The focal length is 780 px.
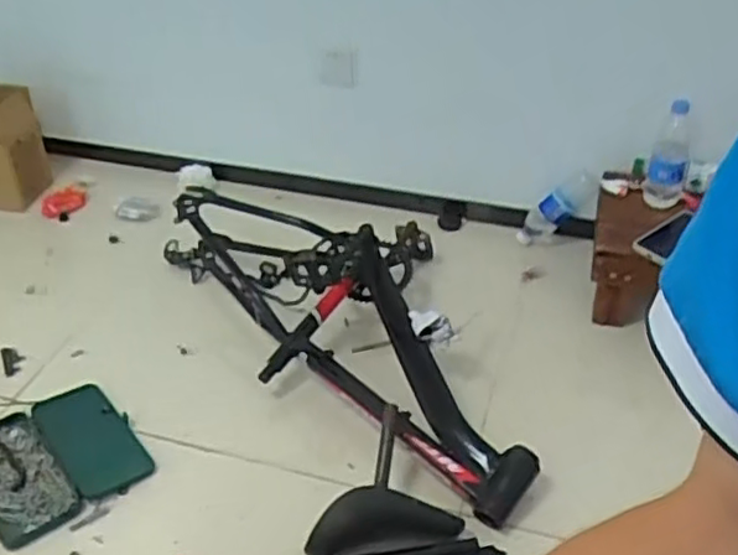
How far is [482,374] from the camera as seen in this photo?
144.5 centimetres

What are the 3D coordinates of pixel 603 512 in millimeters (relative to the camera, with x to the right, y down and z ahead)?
(353, 353, 1182)

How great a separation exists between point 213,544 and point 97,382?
40.3cm

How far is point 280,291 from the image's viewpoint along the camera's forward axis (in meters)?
1.55

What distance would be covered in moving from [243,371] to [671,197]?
0.89m

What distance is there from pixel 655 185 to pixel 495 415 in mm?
565

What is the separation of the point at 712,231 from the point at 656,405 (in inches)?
40.44

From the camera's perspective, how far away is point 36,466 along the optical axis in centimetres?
122.9

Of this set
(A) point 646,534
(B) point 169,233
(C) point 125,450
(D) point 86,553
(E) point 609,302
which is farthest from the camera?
(B) point 169,233

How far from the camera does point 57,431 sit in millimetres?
1285

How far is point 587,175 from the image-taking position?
5.705 feet

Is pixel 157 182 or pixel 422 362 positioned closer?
pixel 422 362

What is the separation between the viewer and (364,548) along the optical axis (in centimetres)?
109.8

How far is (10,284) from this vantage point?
1.57 m

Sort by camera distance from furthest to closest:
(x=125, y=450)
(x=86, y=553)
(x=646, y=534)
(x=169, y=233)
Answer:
(x=169, y=233), (x=125, y=450), (x=86, y=553), (x=646, y=534)

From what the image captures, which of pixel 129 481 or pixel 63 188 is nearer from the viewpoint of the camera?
pixel 129 481

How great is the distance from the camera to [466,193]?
1.82 meters

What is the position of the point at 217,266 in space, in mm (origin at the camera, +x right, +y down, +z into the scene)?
(-301, -21, 1559)

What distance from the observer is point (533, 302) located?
161.8cm

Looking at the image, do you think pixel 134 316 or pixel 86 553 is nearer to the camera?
pixel 86 553

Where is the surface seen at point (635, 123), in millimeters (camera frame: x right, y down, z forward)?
(628, -363, 1847)

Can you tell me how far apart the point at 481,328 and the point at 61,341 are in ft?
2.62

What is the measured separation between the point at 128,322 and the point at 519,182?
92.9 centimetres
